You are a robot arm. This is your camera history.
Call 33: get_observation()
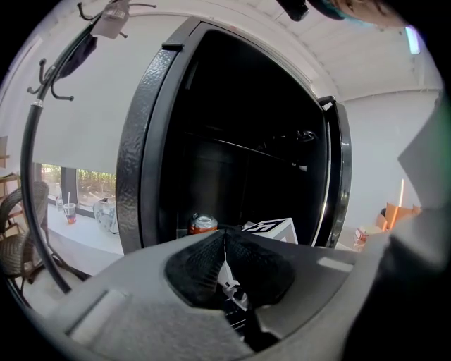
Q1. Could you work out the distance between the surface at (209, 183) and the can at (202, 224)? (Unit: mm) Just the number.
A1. 221

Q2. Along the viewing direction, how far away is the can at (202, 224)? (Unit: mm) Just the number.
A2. 203

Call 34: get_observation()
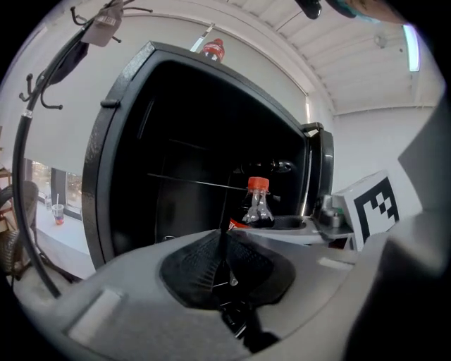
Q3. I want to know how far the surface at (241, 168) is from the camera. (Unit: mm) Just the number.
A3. 347

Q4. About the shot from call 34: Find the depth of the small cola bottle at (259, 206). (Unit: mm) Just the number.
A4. 121

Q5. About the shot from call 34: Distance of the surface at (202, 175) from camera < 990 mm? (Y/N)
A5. Y

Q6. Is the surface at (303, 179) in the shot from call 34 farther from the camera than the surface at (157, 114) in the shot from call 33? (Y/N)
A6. Y

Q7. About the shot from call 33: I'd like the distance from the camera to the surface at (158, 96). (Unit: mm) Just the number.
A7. 64

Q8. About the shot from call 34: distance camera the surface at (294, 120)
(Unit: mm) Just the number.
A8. 190

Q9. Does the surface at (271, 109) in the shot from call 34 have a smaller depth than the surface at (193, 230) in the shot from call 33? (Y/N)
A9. Y

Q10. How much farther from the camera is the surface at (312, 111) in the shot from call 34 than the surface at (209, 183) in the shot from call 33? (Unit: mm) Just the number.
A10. 846

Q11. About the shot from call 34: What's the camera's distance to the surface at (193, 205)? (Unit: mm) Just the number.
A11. 415

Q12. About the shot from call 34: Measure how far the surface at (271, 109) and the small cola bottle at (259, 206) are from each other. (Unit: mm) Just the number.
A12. 159

